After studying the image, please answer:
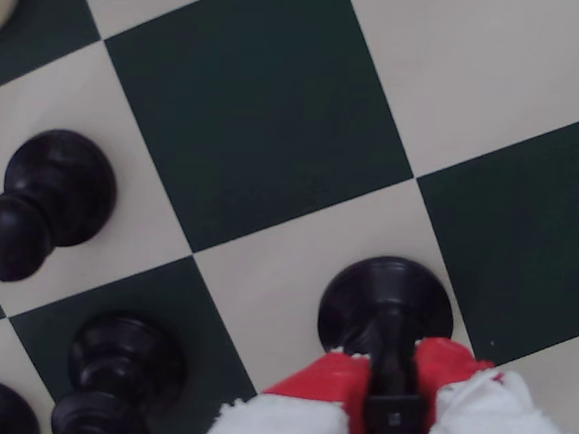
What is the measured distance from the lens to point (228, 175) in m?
0.125

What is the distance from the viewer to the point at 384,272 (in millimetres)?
126

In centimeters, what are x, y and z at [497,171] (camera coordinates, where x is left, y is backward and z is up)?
(-3.1, -12.3, 0.7)

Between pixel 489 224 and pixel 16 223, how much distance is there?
7.0cm

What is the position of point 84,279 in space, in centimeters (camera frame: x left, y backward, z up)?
(3.3, -13.2, -1.0)

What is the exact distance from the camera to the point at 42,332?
136 mm

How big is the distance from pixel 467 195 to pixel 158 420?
66 mm

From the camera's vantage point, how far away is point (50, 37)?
11.9cm

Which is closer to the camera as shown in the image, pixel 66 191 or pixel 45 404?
pixel 66 191

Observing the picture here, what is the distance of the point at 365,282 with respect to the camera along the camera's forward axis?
126mm

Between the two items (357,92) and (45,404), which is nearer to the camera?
(357,92)

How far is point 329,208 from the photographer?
12.6 cm

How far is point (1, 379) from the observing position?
139 mm

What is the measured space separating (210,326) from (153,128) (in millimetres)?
34

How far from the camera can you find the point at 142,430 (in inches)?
4.49

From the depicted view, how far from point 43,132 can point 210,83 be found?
0.028m

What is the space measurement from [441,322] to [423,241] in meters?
0.013

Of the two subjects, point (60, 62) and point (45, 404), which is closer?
point (60, 62)

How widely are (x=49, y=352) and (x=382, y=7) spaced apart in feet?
0.261

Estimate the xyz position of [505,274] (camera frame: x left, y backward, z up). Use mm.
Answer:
(-34, -129, -9)

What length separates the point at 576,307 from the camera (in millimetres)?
130
